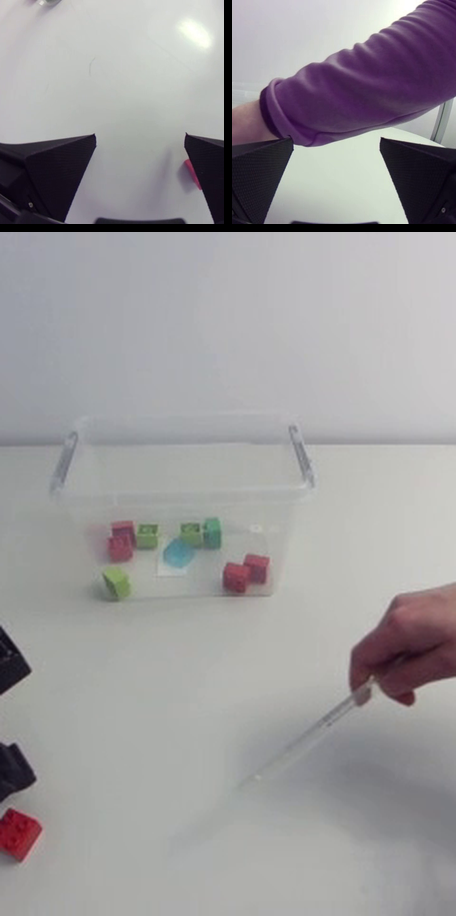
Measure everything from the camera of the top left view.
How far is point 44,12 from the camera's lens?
0.17 metres

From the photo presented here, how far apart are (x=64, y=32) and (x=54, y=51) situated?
0.093ft

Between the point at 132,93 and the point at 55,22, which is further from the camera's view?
the point at 55,22

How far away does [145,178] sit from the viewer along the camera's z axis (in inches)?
5.25

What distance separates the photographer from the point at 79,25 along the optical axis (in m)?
0.16

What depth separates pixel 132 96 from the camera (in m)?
0.14

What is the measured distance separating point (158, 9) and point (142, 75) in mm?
92

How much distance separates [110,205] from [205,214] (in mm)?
121

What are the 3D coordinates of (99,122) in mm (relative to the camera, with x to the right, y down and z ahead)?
(-13, 11, 145)

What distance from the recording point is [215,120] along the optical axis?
117 mm

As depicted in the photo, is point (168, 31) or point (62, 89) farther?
point (62, 89)

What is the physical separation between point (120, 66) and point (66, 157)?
4.13 inches

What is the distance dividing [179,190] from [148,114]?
9.3 centimetres

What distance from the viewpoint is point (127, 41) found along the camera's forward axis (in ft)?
0.46

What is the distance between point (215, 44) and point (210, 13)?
5.2cm

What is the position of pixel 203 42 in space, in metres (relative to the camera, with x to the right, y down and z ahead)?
(0.100, -0.079, 0.120)

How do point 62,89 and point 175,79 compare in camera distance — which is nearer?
point 175,79

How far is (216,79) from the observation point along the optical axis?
0.12 meters

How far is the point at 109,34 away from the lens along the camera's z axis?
5.72 inches

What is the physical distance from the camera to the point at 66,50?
15.8 cm

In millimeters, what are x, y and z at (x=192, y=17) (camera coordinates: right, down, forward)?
(93, -117, 123)
